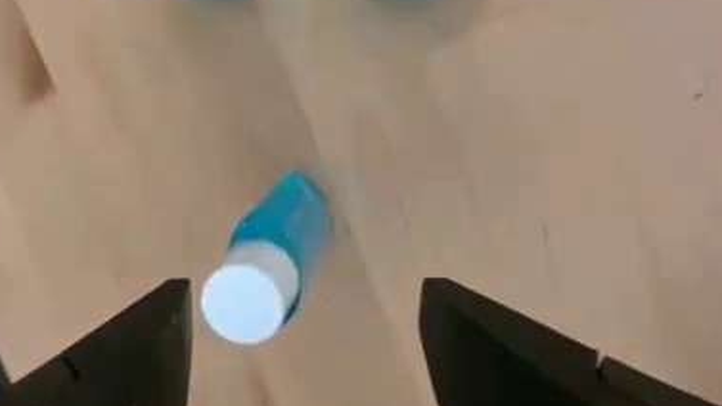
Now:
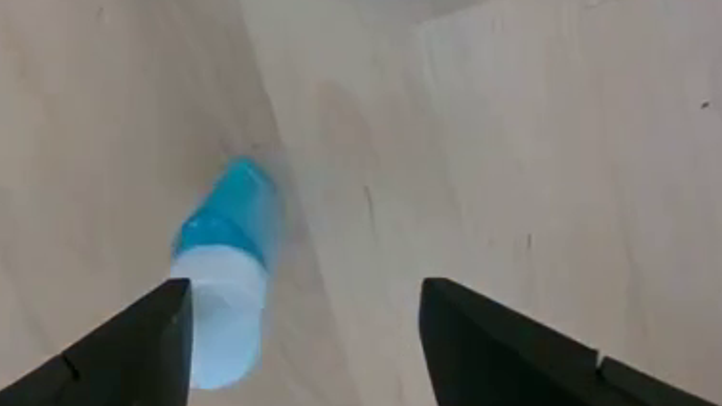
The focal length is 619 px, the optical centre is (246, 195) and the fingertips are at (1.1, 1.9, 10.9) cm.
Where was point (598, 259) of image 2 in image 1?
[620, 245]
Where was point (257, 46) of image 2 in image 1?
[296, 83]
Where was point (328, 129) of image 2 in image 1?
[360, 144]
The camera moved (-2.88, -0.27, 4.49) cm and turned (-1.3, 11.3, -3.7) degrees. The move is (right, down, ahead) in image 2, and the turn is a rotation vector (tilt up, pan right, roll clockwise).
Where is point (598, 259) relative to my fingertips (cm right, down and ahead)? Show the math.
In image 1: (620, 245)
Lens distortion: small
With the camera's turn undone = (620, 245) rotated by (1.3, -11.3, 3.7) degrees = (466, 245)
Disparity in x = 466 − 598 = -132 px
Pixels from centre = 466 − 246 = 220 px
Depth = (focal length × move right − pixels from centre × move ahead) / disparity = (619 × (-2.88) − 220 × 4.49) / (-132) = (-1782.72 − 987.8) / (-132) = -2770.52 / (-132) = 21.0 cm
Right of the camera ≈ 12.1 cm
Down from the camera ≈ 2.2 cm
Offset = (right, down, depth) − fingertips = (12.1, 2.2, 21.0) − (1.1, 1.9, 10.9) = (11.0, 0.3, 10.1) cm
If I closed now, would that point be between the fingertips? no
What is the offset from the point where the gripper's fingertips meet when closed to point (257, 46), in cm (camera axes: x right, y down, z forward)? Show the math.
In image 1: (296, 83)
Lens distortion: small
With the camera's turn undone = (296, 83) rotated by (1.3, -11.3, 3.7) degrees = (181, 68)
Disparity in x = 181 − 257 = -76 px
Pixels from centre = 181 − 246 = -65 px
Depth = (focal length × move right − pixels from centre × move ahead) / disparity = (619 × (-2.88) − (-65) × 4.49) / (-76) = (-1782.72 − (-291.85)) / (-76) = -1490.87 / (-76) = 19.6 cm
Right of the camera = (x − centre x) × depth / focal length = (257 − 246) × 19.6 / 619 = 0.3 cm
Down from the camera = (y − centre y) × depth / focal length = (46 − 195) × 19.6 / 619 = -4.7 cm
Offset = (right, down, depth) − fingertips = (0.3, -4.7, 19.6) − (1.1, 1.9, 10.9) = (-0.8, -6.6, 8.7) cm
If I closed now, would that point be between the fingertips? no
